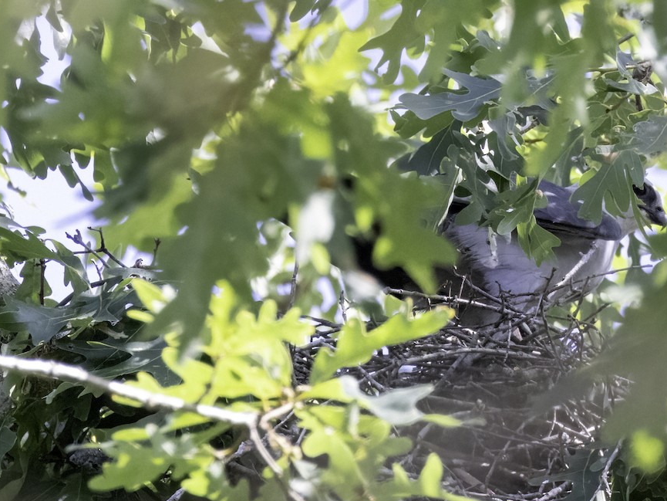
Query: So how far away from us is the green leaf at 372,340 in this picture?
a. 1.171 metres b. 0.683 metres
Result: a. 1.171 metres
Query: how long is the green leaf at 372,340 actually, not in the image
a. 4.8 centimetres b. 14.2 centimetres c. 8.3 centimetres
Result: b. 14.2 centimetres
